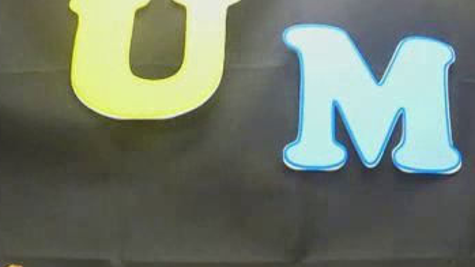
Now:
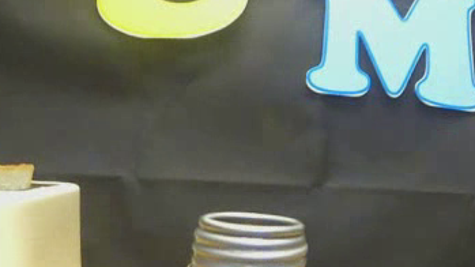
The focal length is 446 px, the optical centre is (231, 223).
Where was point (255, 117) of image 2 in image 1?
[234, 197]
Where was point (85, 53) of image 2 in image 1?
[64, 133]
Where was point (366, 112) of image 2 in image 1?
[344, 184]
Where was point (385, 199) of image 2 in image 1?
out of view
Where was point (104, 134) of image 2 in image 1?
[87, 217]
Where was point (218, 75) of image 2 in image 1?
[197, 153]
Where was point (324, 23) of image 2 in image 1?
[300, 95]
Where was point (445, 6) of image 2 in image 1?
[422, 64]
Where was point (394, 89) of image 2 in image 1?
[370, 159]
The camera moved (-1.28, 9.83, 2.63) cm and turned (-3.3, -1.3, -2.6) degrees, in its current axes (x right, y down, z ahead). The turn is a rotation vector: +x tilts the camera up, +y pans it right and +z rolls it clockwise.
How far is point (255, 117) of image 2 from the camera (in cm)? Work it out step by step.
Same point in image 1: (234, 197)
Lens distortion: too large to triangulate
Depth ≈ 66.1 cm
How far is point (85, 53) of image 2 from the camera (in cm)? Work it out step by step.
Same point in image 1: (64, 133)
Lens distortion: too large to triangulate
Depth ≈ 65.2 cm
